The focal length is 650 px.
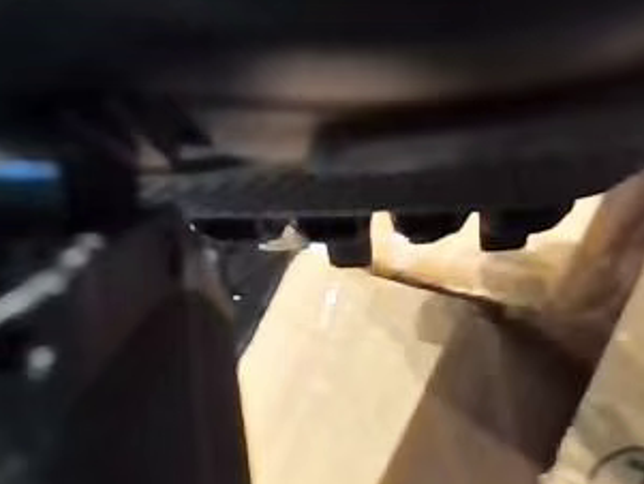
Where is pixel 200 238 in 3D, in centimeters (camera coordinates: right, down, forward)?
(-1.3, 0.0, 7.1)

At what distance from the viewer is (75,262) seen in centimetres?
5.1

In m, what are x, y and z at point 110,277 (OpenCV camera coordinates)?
(-0.018, 0.003, 0.053)

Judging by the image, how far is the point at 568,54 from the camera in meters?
0.056

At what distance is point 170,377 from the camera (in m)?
0.059

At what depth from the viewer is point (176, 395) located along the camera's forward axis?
0.060 meters

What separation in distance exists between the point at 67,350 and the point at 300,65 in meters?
0.029

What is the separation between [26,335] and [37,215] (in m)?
0.011

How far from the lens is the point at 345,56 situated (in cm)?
5.4

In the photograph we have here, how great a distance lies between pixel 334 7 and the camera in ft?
0.172

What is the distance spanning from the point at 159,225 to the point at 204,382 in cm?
1.7

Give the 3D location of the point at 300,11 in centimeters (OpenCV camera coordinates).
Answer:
(-0.2, -1.7, 5.2)

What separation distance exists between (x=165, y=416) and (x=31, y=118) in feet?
0.091

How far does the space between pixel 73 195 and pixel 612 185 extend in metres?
0.057

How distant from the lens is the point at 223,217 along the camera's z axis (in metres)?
0.077

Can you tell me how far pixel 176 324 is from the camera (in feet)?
0.201

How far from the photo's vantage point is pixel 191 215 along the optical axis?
0.071 metres
